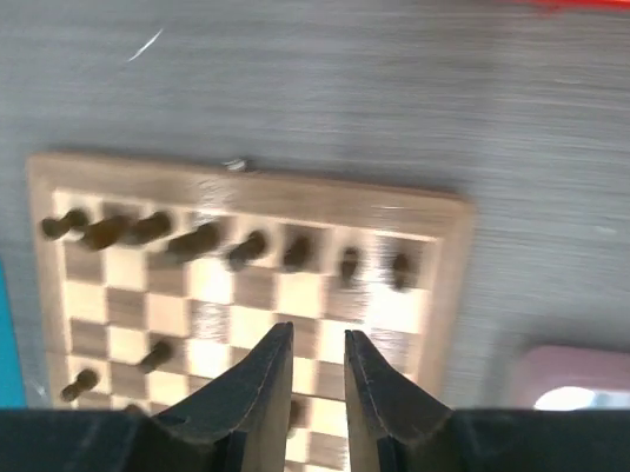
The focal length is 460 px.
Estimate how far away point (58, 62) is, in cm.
30.0
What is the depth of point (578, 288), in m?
0.292
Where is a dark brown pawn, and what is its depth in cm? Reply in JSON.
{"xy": [73, 220], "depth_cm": 29.3}
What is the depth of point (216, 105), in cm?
29.3
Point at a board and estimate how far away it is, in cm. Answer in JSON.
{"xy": [113, 300], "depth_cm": 32.0}
